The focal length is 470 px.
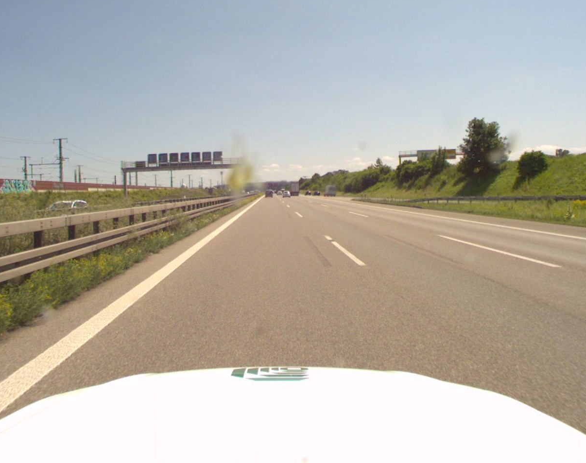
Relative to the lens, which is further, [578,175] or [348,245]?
[578,175]

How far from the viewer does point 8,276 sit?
600 cm

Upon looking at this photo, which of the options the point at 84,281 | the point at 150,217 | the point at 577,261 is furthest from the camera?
the point at 150,217

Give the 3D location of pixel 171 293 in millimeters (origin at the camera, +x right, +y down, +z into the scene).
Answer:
(-1857, 916, 7117)

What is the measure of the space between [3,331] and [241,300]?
2.89 meters

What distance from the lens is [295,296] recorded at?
687 centimetres

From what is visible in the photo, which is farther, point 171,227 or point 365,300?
point 171,227

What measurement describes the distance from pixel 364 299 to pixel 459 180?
69.6m

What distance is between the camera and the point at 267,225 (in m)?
20.9

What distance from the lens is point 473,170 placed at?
70.3 m

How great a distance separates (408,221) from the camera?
74.7 feet

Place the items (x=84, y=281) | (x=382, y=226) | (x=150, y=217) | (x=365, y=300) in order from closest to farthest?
(x=365, y=300) < (x=84, y=281) < (x=150, y=217) < (x=382, y=226)

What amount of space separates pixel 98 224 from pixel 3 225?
4.01 metres

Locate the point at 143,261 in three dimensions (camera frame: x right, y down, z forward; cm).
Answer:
(-335, 64, 1039)

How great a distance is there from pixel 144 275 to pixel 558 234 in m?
13.6

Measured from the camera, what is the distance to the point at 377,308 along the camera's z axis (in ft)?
20.4

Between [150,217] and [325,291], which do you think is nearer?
[325,291]

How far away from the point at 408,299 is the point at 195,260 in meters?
5.33

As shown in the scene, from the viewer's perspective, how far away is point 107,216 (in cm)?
1036

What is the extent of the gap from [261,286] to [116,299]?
2183 mm

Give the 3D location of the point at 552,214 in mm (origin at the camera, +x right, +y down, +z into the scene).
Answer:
(12069, -853, 22958)

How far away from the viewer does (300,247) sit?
42.2ft

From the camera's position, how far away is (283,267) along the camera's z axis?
9.66m
